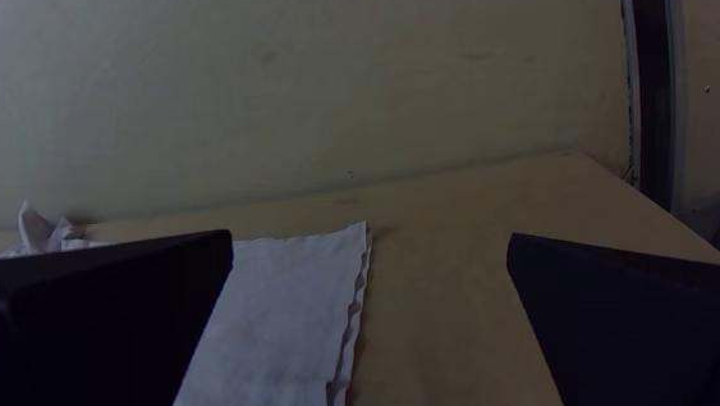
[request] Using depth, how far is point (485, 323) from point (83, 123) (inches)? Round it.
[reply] 24 in
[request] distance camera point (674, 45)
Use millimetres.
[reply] 480 mm
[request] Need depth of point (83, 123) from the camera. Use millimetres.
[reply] 573 mm
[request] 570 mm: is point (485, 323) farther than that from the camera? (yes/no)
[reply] no
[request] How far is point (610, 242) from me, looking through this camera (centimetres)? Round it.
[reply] 33 cm
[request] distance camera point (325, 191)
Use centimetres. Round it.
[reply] 59 cm
